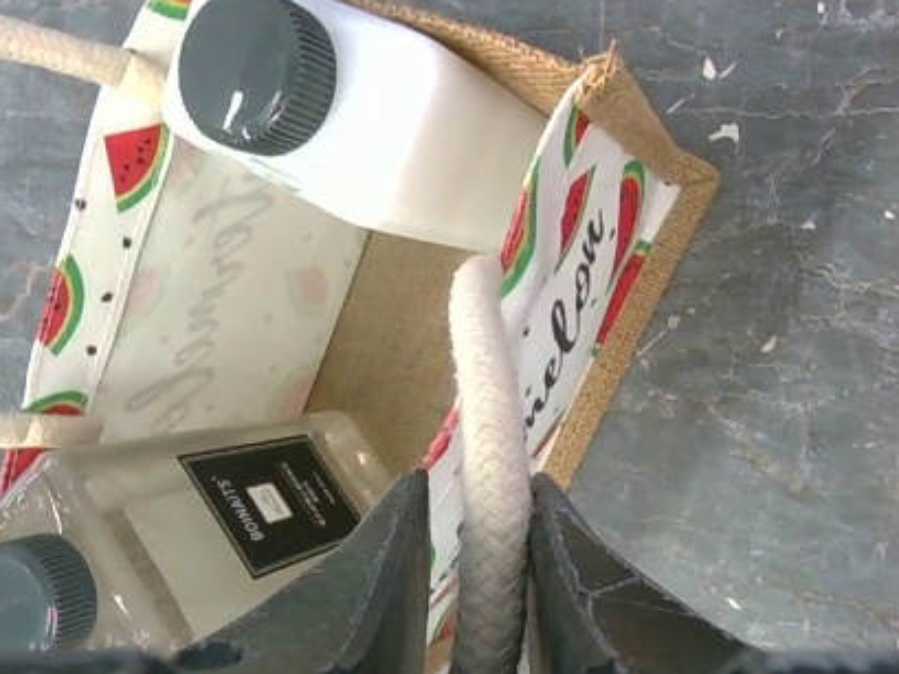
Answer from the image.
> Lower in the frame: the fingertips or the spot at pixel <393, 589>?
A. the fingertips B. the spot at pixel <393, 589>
B. the spot at pixel <393, 589>
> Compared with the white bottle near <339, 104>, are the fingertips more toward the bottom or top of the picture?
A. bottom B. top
A. bottom
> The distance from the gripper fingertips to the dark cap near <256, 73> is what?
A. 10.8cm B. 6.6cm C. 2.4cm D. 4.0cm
A. 10.8cm
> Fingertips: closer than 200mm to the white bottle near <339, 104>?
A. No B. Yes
B. Yes
